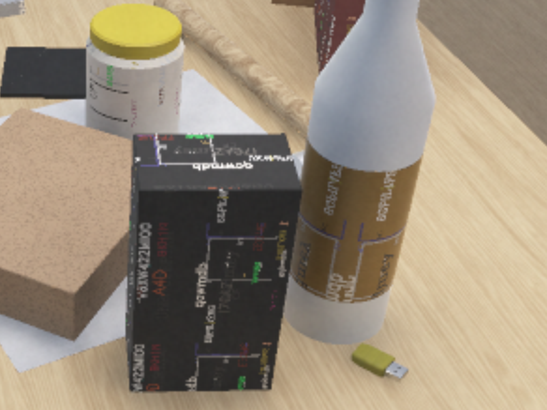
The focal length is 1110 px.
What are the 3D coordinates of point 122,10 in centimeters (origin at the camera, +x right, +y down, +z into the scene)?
(-12.6, -16.4, 93.1)

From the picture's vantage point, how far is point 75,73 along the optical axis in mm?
1067

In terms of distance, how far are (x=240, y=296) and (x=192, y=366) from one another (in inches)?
2.61

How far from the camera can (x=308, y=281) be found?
782 mm

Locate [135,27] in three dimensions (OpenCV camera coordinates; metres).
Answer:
(-0.112, -0.146, 0.908)

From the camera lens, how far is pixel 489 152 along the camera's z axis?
1.034 meters

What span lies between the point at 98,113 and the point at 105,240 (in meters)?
0.169

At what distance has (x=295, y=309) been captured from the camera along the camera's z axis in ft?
2.638

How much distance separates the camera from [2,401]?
719 millimetres

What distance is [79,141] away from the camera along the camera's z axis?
0.899 m

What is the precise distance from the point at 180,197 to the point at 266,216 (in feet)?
0.178

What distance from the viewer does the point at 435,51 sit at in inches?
46.59

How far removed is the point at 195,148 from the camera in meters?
0.682

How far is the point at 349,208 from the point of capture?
0.734m

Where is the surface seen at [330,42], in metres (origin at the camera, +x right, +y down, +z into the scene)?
(0.052, -0.151, 1.052)
